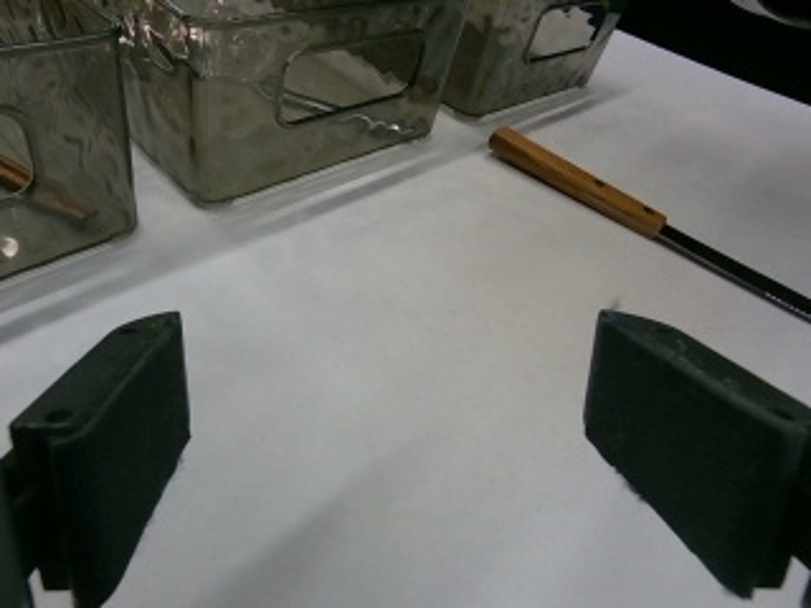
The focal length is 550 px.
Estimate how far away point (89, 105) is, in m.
0.169
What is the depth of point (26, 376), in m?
0.162
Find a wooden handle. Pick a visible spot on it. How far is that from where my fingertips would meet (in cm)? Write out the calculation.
Where the fingertips would meet: pixel (394, 335), depth ≈ 11.2 cm
Wooden handle: pixel (518, 150), depth ≈ 29.0 cm
Forward = object depth − fingertip depth = 29.0 − 11.2 = 17.8 cm
Right of the fingertips ≈ 8.3 cm
Down from the fingertips ≈ -8.7 cm
Straight-line distance = √(forward² + right² + down²) = √(17.8² + 8.3² + (-8.7)²) = 21.5 cm
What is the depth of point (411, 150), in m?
0.294
